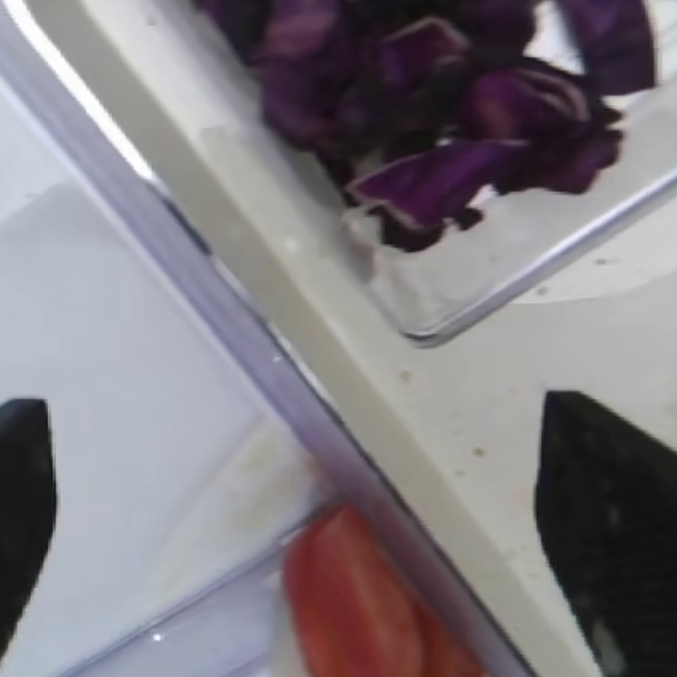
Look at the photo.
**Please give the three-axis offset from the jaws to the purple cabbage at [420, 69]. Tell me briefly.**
30mm right, 47mm up and 85mm forward from the fingertips.

